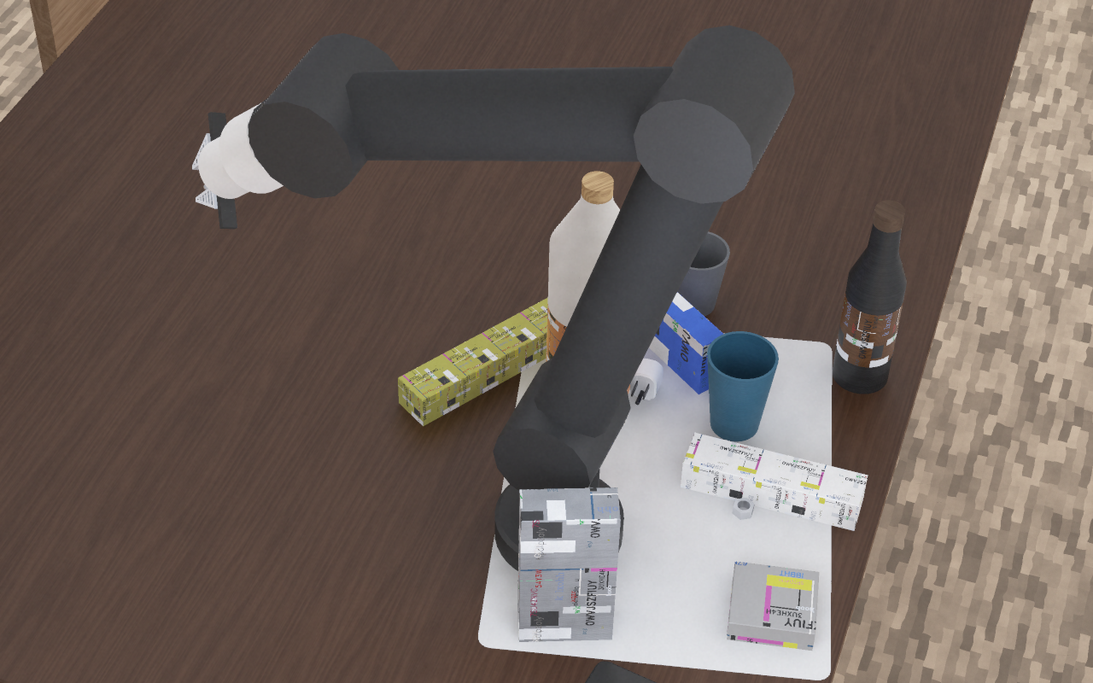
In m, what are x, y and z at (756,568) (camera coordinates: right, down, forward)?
(0.202, 0.218, 1.903)

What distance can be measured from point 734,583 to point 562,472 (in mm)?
212

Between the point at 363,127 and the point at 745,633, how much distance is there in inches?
24.13

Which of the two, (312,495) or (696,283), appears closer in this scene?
(312,495)

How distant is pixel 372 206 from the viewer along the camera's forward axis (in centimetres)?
231.9

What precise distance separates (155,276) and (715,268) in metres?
0.626

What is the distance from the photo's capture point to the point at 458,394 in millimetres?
2073

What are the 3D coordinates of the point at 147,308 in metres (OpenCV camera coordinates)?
(-0.440, -0.036, 2.186)

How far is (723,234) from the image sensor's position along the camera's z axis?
2.296m

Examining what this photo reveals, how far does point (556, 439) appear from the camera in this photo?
178.7cm

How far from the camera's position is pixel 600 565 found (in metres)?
1.793

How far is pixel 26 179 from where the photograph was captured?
2341 mm

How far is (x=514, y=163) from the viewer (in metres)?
2.382

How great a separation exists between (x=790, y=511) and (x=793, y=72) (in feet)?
2.459

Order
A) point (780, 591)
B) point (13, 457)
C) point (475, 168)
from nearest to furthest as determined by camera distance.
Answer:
point (780, 591) → point (13, 457) → point (475, 168)

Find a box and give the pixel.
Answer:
(567,563)

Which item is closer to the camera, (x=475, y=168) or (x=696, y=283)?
(x=696, y=283)

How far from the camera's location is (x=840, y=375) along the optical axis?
2112 millimetres
